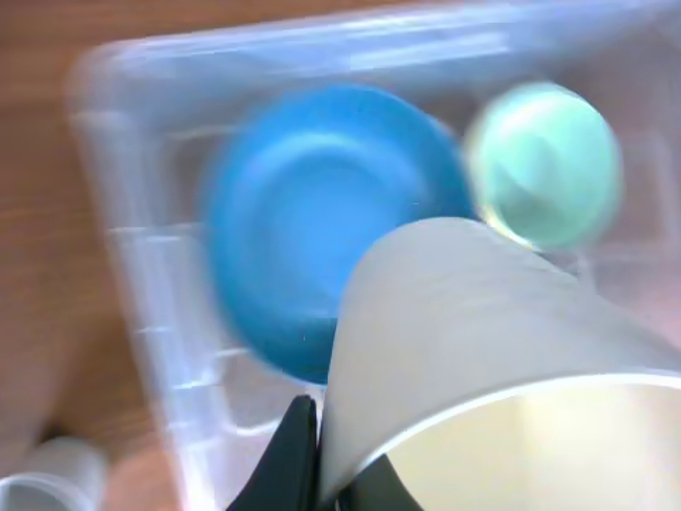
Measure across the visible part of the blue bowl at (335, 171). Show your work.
Real span ≈ 19.2 cm
Edges: (227, 317), (415, 108)
Span in pixels = √((415 - 227)² + (317 - 108)²) = 281 px
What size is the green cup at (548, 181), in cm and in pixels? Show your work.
Real span ≈ 12.8 cm
Edges: (527, 84), (564, 248)
Span in pixels = √((564 - 527)² + (248 - 84)²) = 168 px
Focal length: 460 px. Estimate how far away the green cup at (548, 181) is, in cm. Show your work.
Depth = focal length × real span / span in pixels = 460 × 12.8 / 168 = 35.0 cm
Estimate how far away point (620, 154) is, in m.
0.392
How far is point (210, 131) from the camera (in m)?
0.352
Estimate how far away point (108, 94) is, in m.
0.226
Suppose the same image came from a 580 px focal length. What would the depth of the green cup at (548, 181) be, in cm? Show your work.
Depth = focal length × real span / span in pixels = 580 × 12.8 / 168 = 44.2 cm
